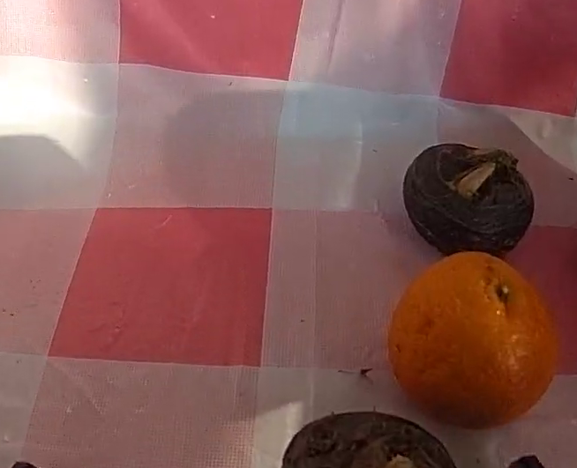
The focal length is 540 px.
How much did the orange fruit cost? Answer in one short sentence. I can't tell its price from the photo.
Please report how much more distance separates the camera from pixel (125, 140) than from pixel (258, 404). In inches, please. 2.2
Tell me how far into the scene pixel (93, 72) sits, measured from the camera. In inches, please. 6.7
Farther one, pixel (526, 160) or pixel (207, 411)? pixel (526, 160)
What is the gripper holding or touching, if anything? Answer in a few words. Nothing that can be seen
I'd like the distance from the camera to the checked cloth at (191, 284). In inches, please. 5.8
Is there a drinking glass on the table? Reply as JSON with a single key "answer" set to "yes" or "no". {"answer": "no"}
